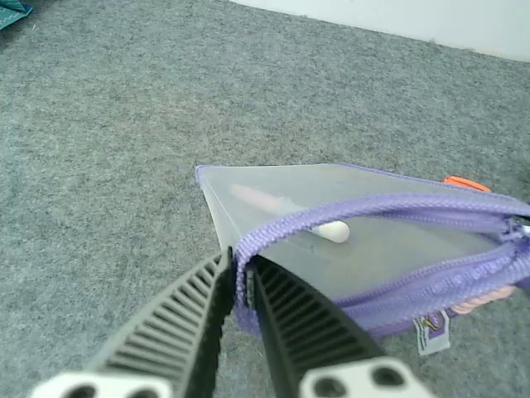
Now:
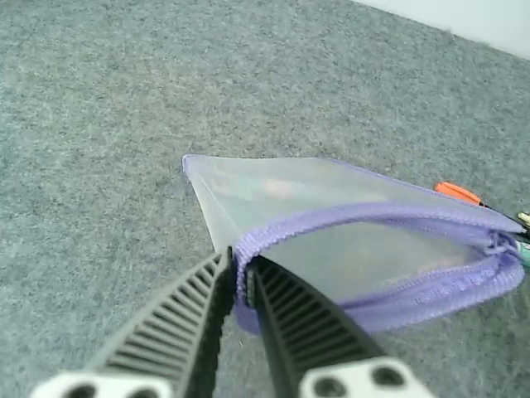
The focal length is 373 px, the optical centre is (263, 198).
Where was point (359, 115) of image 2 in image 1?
[357, 122]
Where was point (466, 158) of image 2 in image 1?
[469, 154]
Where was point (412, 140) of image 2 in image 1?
[412, 141]
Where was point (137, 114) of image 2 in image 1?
[139, 138]
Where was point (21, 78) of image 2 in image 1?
[28, 115]
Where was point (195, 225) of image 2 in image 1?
[204, 237]
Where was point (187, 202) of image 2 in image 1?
[194, 216]
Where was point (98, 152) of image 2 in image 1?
[103, 176]
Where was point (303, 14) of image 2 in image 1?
[291, 39]
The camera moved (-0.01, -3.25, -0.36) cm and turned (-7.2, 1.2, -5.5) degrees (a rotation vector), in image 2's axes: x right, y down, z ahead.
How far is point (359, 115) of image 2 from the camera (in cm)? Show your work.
Match in image 1: (357, 122)
Lens distortion: small
Without the rotation = (357, 122) rotated by (7.2, -1.2, 5.5) degrees = (361, 82)
Disparity in y = 82 - 115 = -33 px
Pixels from centre = 82 - 198 = -116 px
Depth = (focal length * move down - pixels from centre * move ahead) / disparity = (373 * (-3.25) - (-116) * (-0.36)) / (-33) = (-1212.25 - 41.76) / (-33) = -1254.01 / (-33) = 38.0 cm
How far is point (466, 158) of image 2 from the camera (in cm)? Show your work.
Match in image 1: (469, 154)
Lens distortion: small
Without the rotation = (469, 154) rotated by (7.2, -1.2, 5.5) degrees = (468, 126)
Disparity in y = 126 - 158 = -32 px
Pixels from centre = 126 - 198 = -72 px
Depth = (focal length * move down - pixels from centre * move ahead) / disparity = (373 * (-3.25) - (-72) * (-0.36)) / (-32) = (-1212.25 - 25.92) / (-32) = -1238.17 / (-32) = 38.7 cm
